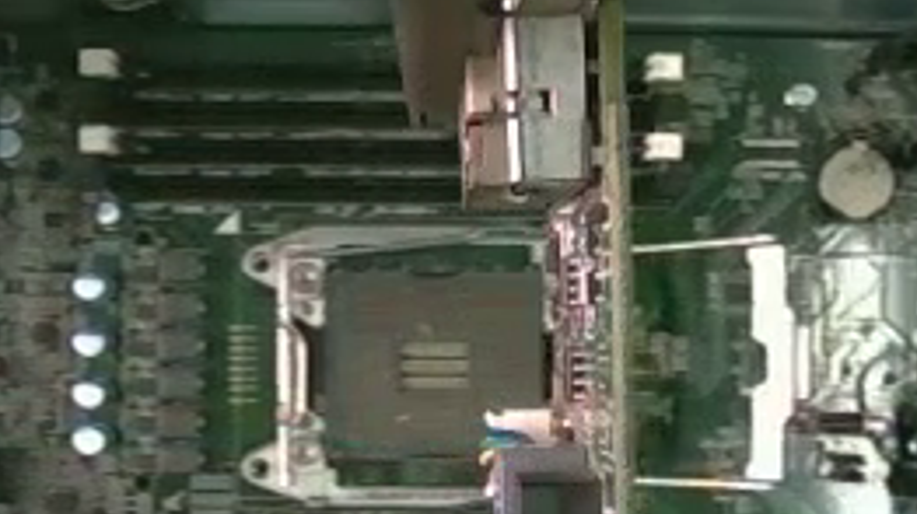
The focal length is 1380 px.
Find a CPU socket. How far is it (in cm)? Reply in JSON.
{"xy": [407, 319], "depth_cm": 37.2}
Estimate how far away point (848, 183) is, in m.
0.369
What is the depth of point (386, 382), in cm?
37.3
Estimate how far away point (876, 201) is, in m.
0.368
